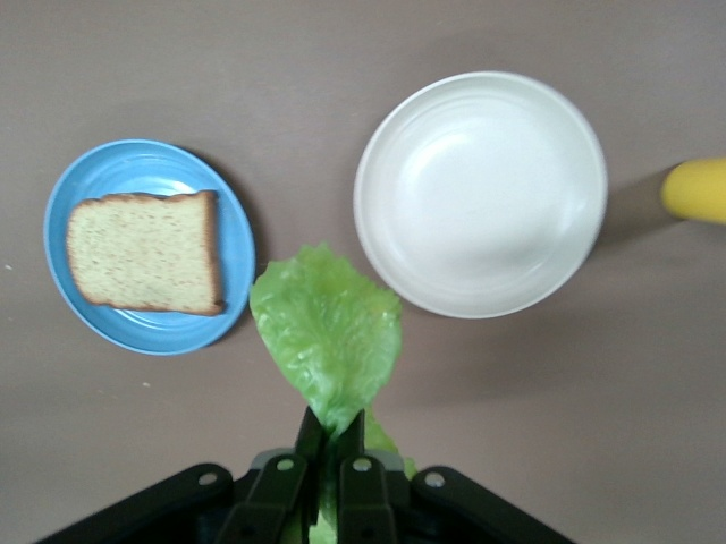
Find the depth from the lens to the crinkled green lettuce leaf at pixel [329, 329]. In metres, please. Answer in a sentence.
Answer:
The distance from the camera to the crinkled green lettuce leaf at pixel [329, 329] is 0.152 metres.
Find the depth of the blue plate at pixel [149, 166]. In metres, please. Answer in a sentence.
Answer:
The distance from the camera to the blue plate at pixel [149, 166] is 0.387 metres.
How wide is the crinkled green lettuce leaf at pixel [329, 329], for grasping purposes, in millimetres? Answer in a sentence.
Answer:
The crinkled green lettuce leaf at pixel [329, 329] measures 47 millimetres across.
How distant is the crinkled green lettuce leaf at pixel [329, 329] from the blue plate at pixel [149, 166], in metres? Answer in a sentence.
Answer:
A straight line from the blue plate at pixel [149, 166] to the crinkled green lettuce leaf at pixel [329, 329] would be 0.317 metres long.
